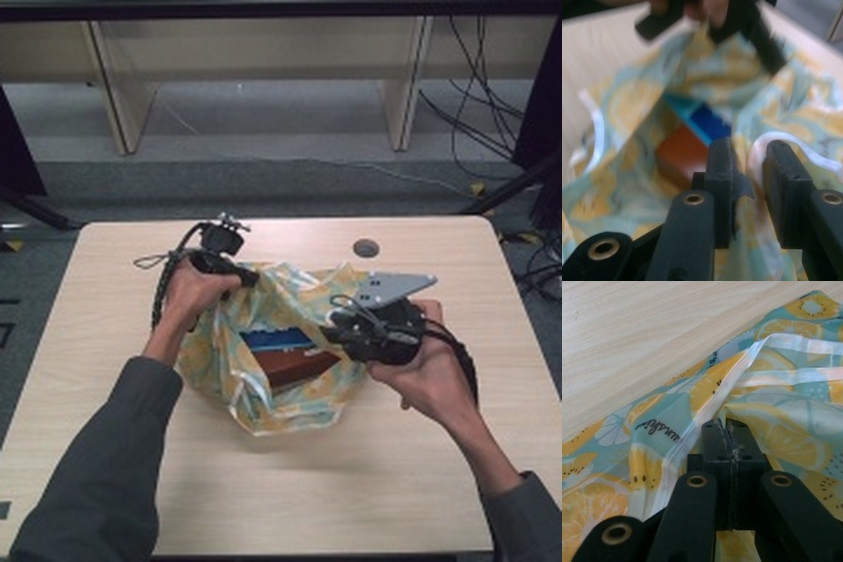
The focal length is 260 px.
<question>Estimate how far from the lens point 646,141 is. In inches, please.</question>
<answer>about 10.8in</answer>
<question>Is point 791,178 located more distant from the camera compared to point 569,193? Reply YES or NO.</question>
<answer>NO</answer>
<question>Estimate the true distance between point 809,231 and point 781,225. In inches, please.</question>
<answer>about 0.3in</answer>
<question>Seen from the camera, which is farther off, point 650,184 or point 787,221?</question>
<answer>point 650,184</answer>
<question>Estimate, in the real 3D scene, the distance from point 787,221 to point 646,141. In inches, please.</question>
<answer>about 8.7in</answer>
<question>How far does the camera sit from point 781,225? In inches, please.</question>
<answer>about 2.7in</answer>
